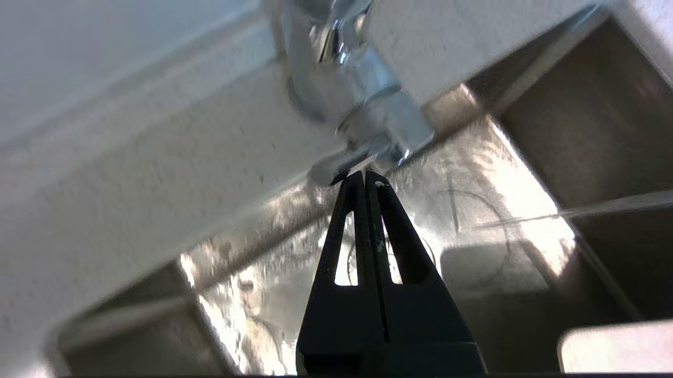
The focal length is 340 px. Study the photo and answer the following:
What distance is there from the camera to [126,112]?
0.819 ft

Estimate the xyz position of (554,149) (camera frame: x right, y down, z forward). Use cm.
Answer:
(26.5, -5.3, 41.1)

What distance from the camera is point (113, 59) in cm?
22.7

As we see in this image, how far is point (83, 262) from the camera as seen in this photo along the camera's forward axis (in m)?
0.230

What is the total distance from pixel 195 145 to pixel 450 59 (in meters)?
0.205

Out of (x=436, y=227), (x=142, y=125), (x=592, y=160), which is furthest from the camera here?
(x=436, y=227)

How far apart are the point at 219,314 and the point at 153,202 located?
24.2 cm

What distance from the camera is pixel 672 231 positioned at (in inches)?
13.58

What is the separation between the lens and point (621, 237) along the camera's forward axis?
1.306 feet

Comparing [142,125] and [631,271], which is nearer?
[142,125]

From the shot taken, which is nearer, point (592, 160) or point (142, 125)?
point (142, 125)

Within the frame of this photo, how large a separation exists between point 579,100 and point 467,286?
0.253 meters

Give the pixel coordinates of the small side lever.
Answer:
[326,171]

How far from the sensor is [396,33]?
0.270 metres

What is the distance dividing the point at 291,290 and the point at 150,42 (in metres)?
0.316

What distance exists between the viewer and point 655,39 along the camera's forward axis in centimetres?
27.8

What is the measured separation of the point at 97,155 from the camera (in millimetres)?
245

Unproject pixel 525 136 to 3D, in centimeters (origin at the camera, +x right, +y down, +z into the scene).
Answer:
(24.5, -7.4, 43.9)
